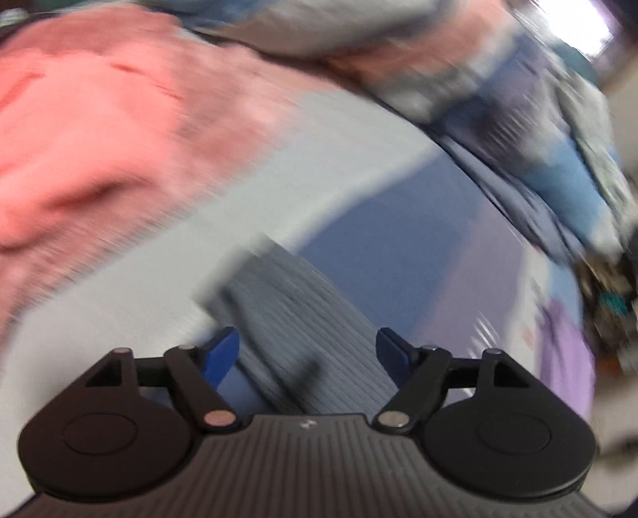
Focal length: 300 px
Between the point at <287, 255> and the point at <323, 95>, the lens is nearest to the point at <287, 255>.
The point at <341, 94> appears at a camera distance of 17 inches.
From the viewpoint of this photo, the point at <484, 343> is 12 inches away.
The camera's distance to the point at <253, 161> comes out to 10 inches.
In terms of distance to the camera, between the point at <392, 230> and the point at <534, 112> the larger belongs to the point at <534, 112>.
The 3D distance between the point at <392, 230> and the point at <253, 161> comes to 6 inches.
